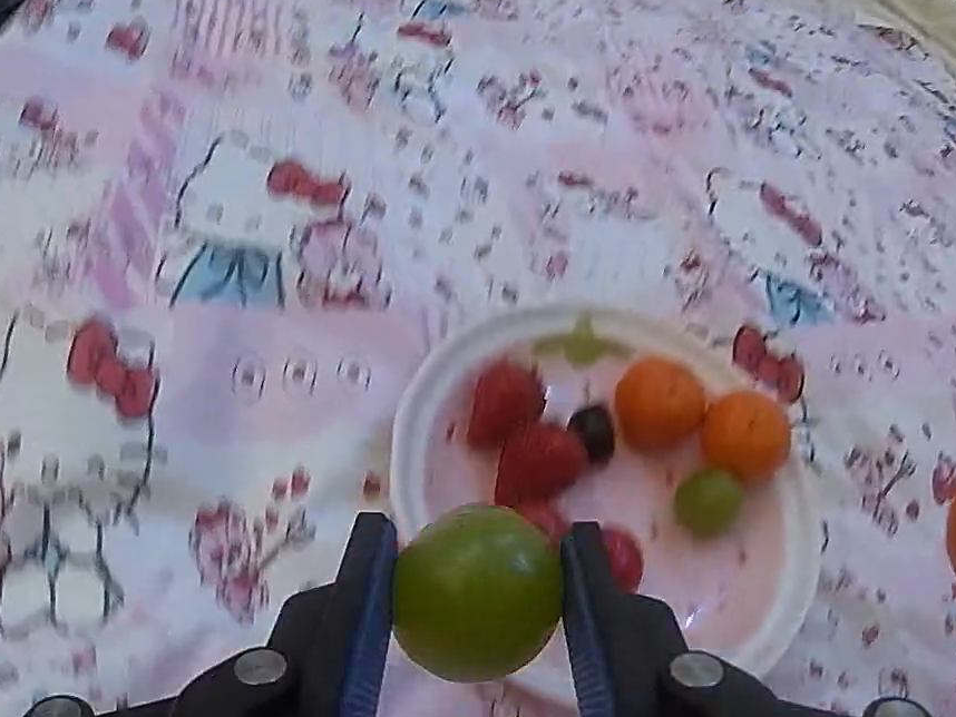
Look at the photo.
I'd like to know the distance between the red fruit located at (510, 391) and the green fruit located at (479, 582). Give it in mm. Approximately 184 mm.
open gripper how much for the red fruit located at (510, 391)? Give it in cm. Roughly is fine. About 3 cm, judging by the image.
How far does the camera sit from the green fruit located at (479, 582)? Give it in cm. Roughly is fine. 11 cm or so.
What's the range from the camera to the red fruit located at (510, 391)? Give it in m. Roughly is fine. Roughly 0.29 m.
